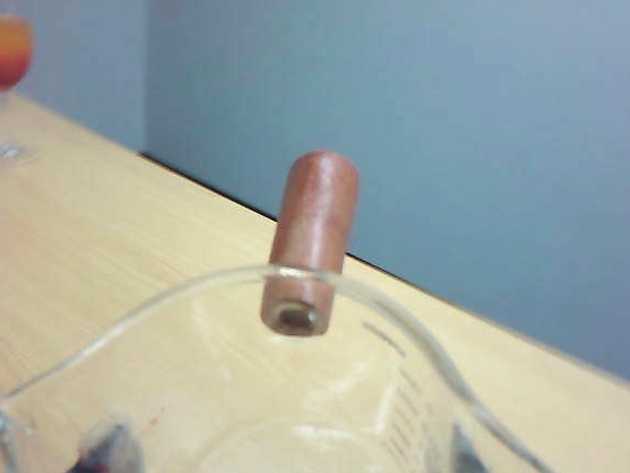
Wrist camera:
which is nearer, the point at column 159, row 139 or the point at column 487, row 176
1: the point at column 159, row 139
2: the point at column 487, row 176
Answer: 2: the point at column 487, row 176
camera distance: the point at column 617, row 155 less than the point at column 416, row 174?
1: Yes
2: No
Answer: 1: Yes
how far behind the point at column 430, row 59, depth-wise, is the point at column 91, row 28?
1: 3.1 metres
2: 1.4 metres
3: 0.3 metres
4: 0.7 metres
Answer: 4: 0.7 metres
How far is the point at column 577, row 294 from where the picture was taken?
1: 3.2 metres
2: 1.5 metres
Answer: 2: 1.5 metres
Roughly how far is the point at column 487, row 176 from the point at column 91, row 28 in the actual scene?
1: 1.8 metres
2: 0.9 metres
3: 0.4 metres
4: 3.7 metres
Answer: 1: 1.8 metres
